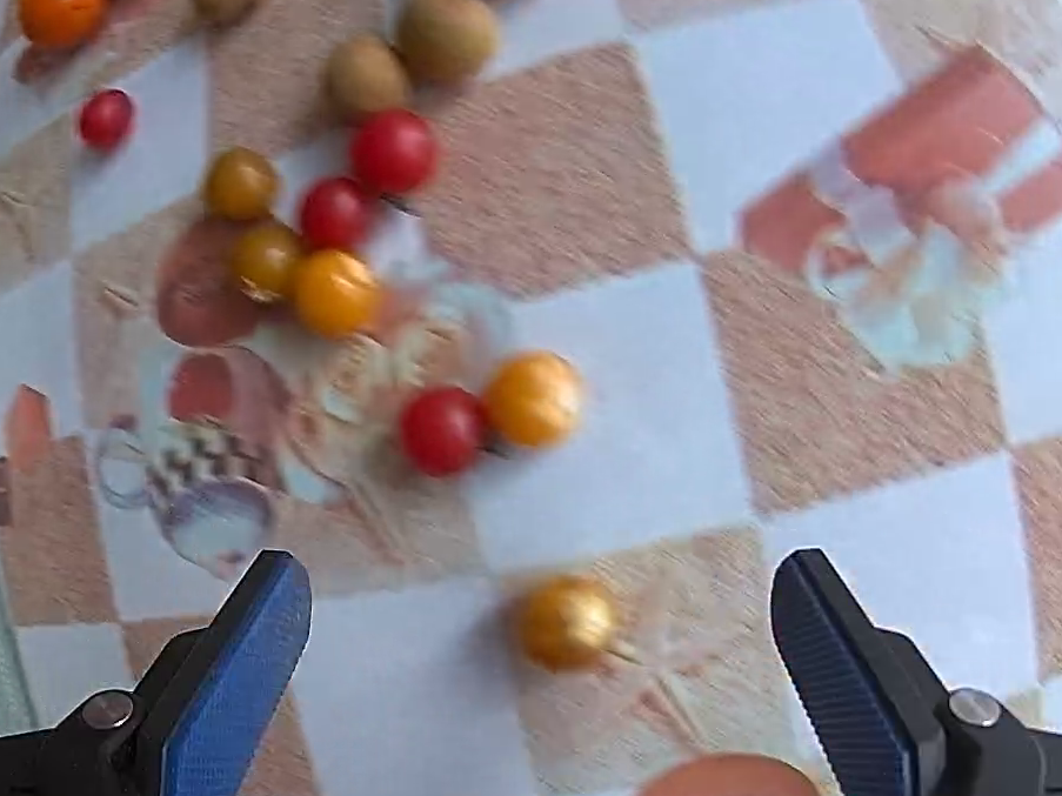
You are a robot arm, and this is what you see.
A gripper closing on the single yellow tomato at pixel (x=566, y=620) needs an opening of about 2.5cm.
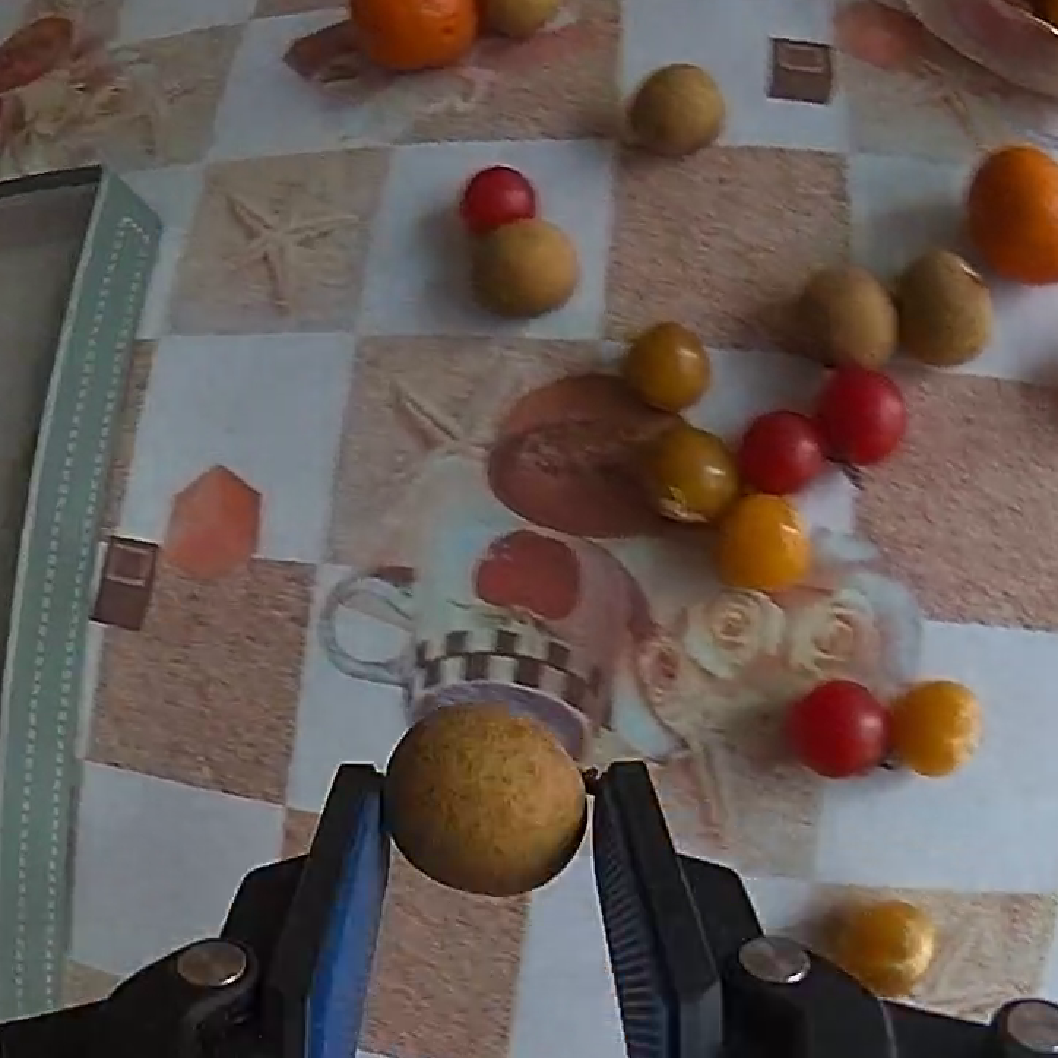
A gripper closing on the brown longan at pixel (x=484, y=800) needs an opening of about 2.5cm.
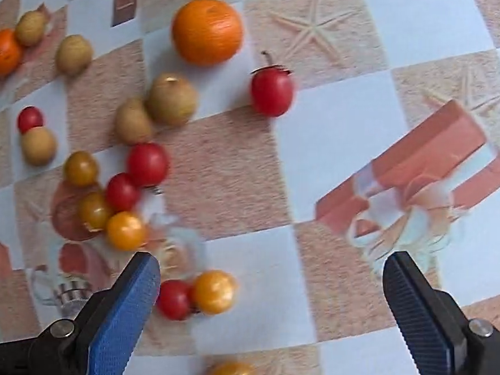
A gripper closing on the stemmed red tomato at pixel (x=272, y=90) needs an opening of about 2.1cm.
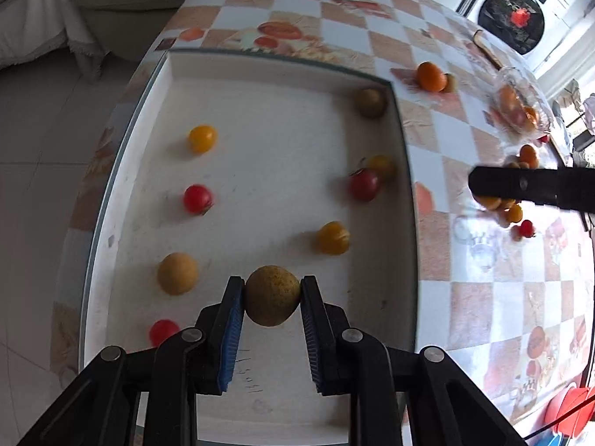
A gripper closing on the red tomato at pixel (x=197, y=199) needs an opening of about 2.1cm.
